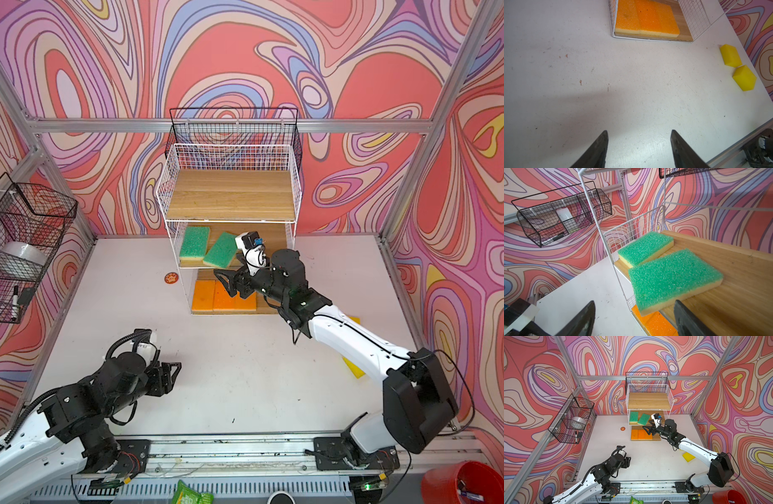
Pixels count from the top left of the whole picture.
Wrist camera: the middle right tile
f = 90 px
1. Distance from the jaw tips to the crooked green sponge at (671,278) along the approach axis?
About 4.0 cm, forward only.
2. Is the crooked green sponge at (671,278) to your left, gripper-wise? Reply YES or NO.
NO
